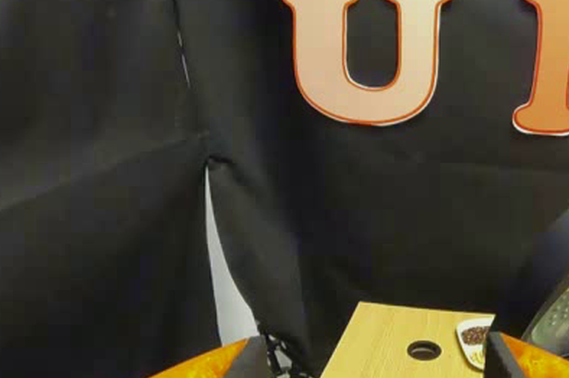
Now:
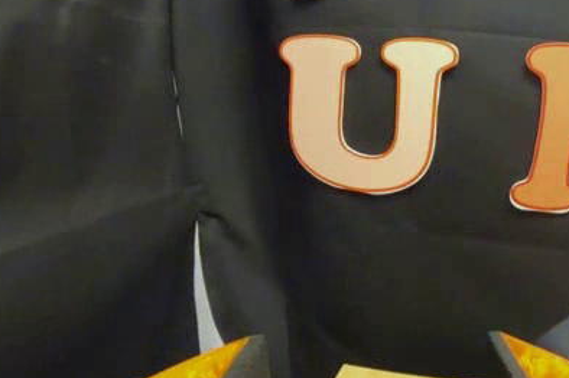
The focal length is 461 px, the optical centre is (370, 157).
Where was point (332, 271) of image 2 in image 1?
[343, 209]
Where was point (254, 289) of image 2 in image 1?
[266, 231]
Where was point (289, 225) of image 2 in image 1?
[297, 165]
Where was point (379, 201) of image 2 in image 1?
[385, 132]
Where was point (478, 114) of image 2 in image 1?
[478, 44]
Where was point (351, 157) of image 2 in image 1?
[356, 91]
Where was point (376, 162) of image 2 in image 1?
[380, 94]
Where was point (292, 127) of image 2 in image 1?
[297, 66]
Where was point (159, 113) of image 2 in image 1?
[166, 63]
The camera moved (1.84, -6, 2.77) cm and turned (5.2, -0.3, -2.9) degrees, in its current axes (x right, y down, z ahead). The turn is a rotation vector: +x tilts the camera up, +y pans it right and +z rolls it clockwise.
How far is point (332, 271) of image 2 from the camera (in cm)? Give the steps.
In image 1: (343, 209)
Lens distortion: too large to triangulate
Depth by eye ≈ 94.5 cm
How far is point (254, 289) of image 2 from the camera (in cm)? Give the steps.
In image 1: (266, 231)
Lens distortion: too large to triangulate
Depth by eye ≈ 102.6 cm
